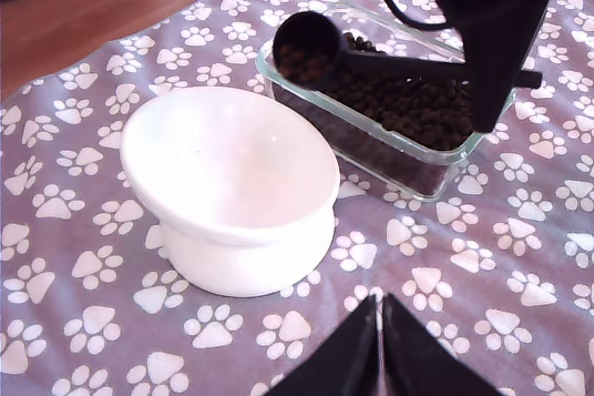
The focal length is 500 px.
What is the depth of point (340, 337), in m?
0.105
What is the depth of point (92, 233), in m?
0.352
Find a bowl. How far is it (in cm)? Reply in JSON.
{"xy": [237, 178], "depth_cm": 34.4}
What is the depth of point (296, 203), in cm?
32.4
